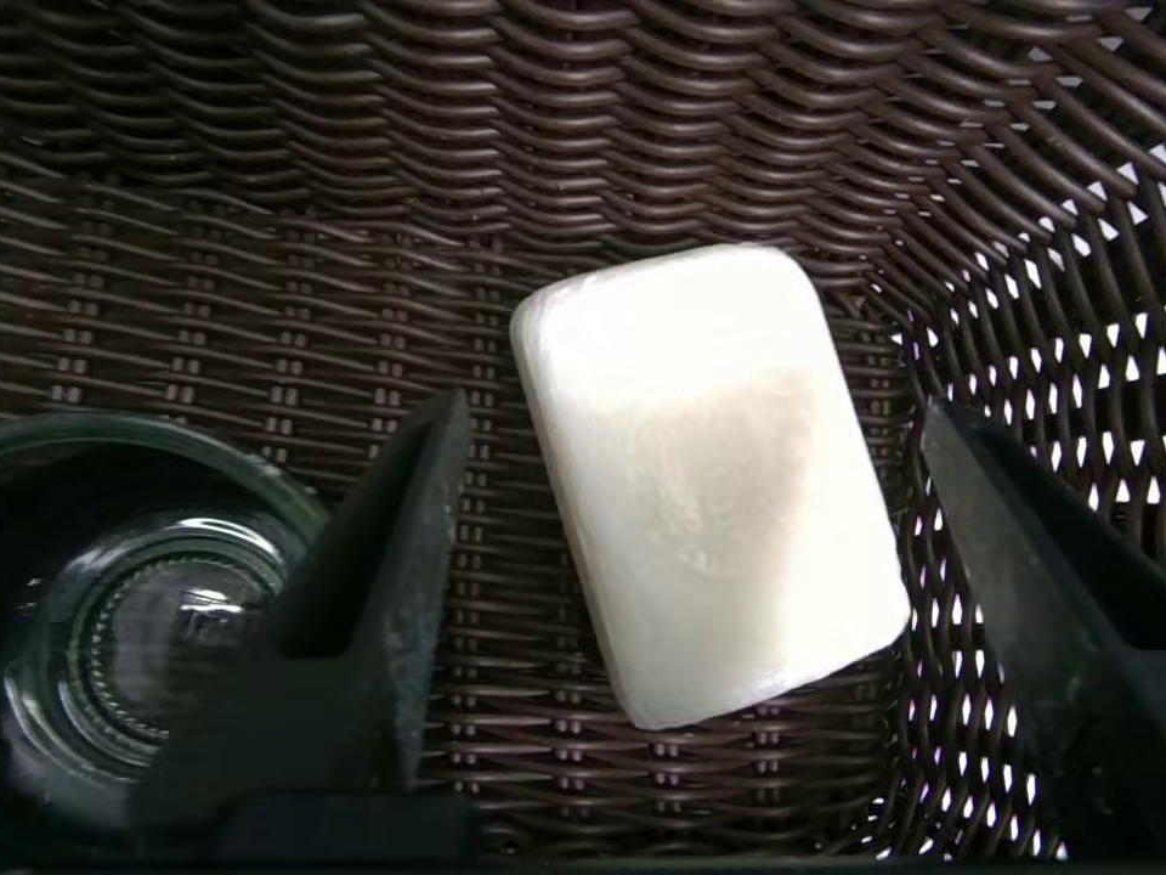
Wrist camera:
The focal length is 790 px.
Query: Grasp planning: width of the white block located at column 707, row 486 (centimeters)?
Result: Best guess: 6.4 cm.
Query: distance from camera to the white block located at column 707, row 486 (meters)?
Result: Its depth is about 0.156 m.
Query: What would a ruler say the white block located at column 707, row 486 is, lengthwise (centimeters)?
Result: 9.1 cm end to end.
